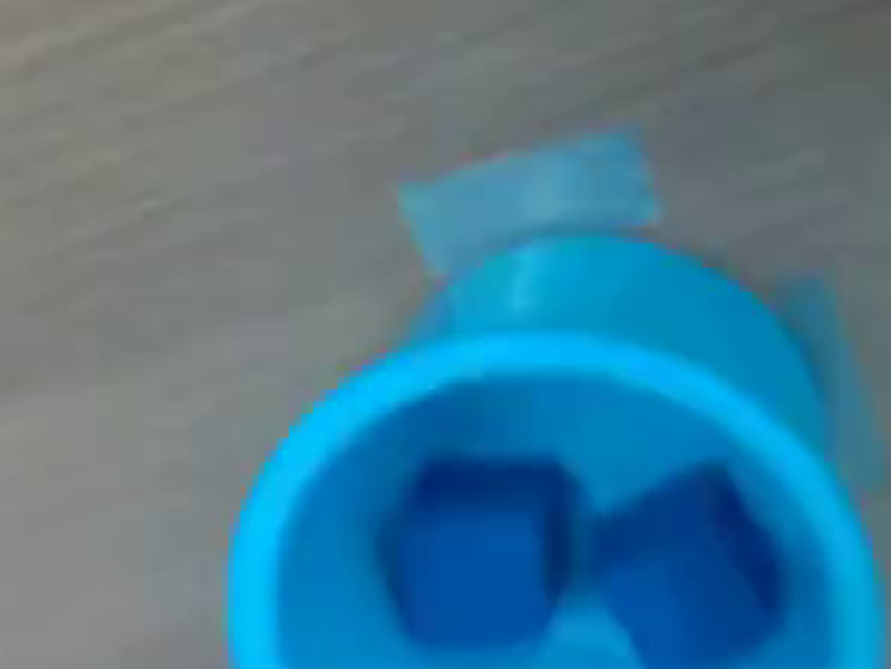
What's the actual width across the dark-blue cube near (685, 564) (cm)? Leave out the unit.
3.0

